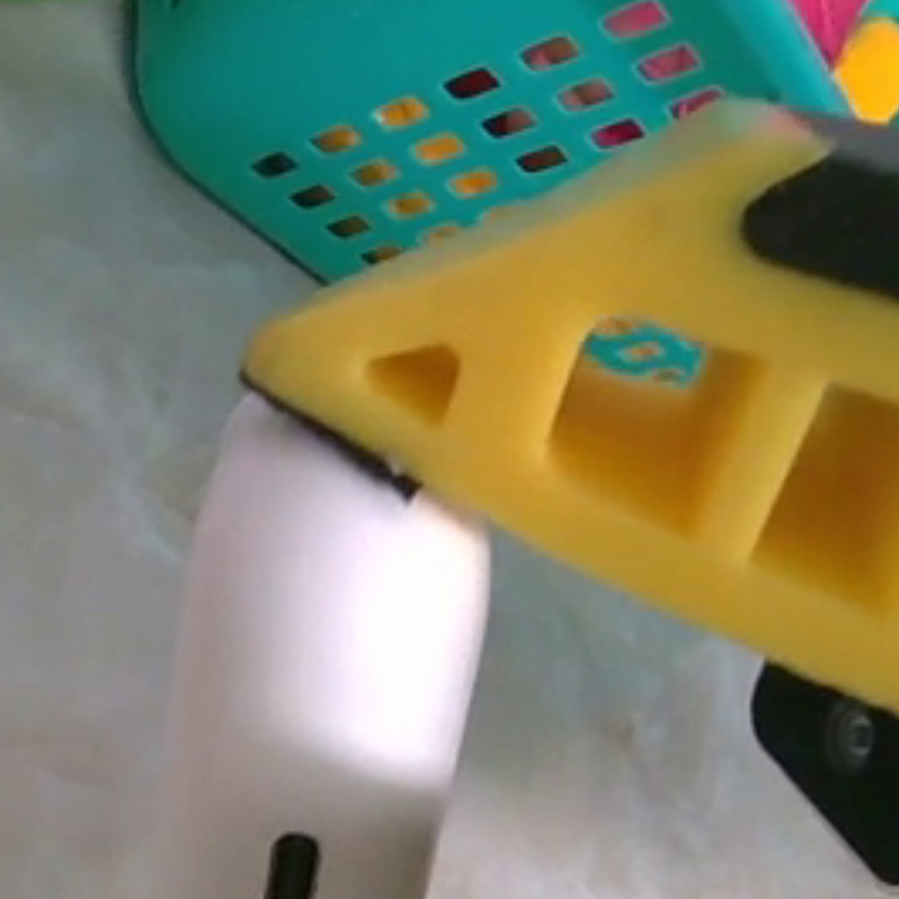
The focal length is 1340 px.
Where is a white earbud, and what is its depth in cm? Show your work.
Pixel: (339, 593)
Endpoints: (171, 753), (443, 807)
Size in the image = √((443 − 171)² + (807 − 753)²) = 277 px
Physical size ≈ 1.9 cm
Depth = focal length × physical size / size in the image = 1340 × 1.9 / 277 = 9.2 cm
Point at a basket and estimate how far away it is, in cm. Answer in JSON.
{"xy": [414, 11], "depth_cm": 19.4}
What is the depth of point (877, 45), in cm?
42.1
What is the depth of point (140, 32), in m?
0.236
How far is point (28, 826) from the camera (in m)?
0.171
